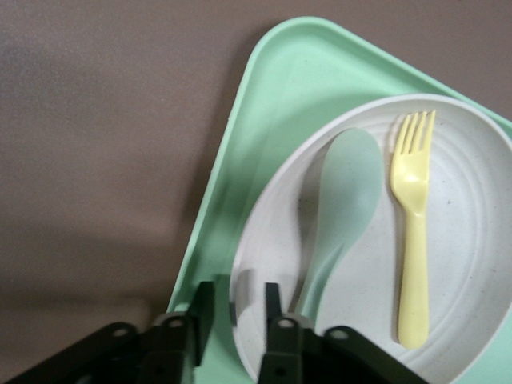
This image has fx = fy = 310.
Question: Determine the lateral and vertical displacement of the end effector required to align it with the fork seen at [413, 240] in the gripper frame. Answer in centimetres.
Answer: Move 9.9 cm to the right and 3.5 cm up.

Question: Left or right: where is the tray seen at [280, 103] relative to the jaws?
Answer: I'm going with right.

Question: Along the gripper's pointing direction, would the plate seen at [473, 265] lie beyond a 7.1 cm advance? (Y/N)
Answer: N

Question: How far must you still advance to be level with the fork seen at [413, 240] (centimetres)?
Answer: Around 1.5 cm forward.

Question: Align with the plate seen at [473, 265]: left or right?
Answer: Right for the plate seen at [473, 265].

